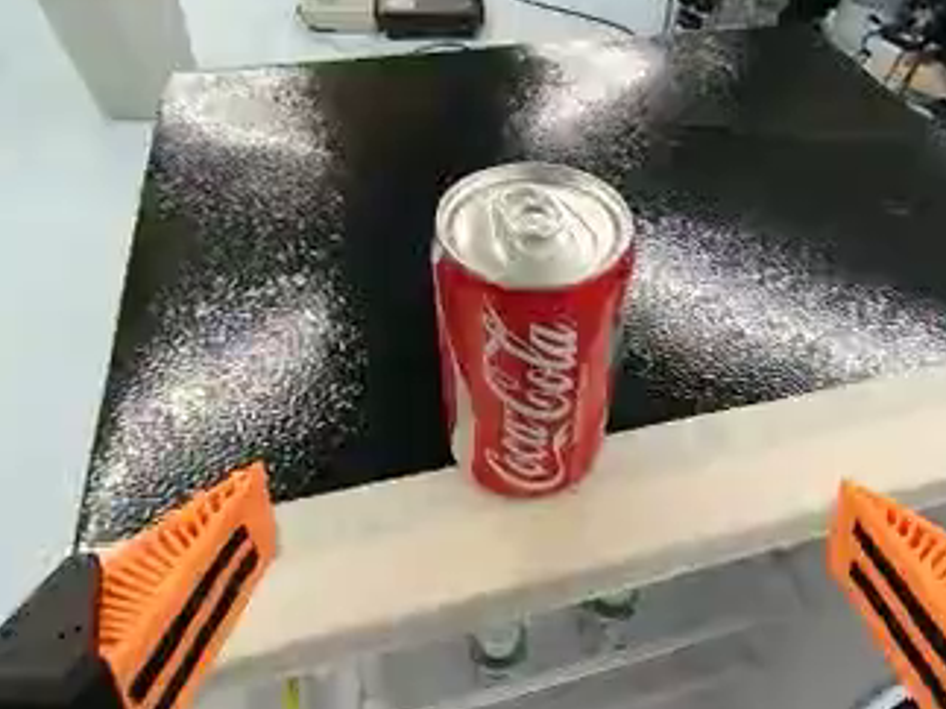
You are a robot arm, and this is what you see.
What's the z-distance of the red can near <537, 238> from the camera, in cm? 18.9 cm.
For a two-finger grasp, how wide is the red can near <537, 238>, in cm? 5.2 cm.
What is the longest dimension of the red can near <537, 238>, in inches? 4.4 in.
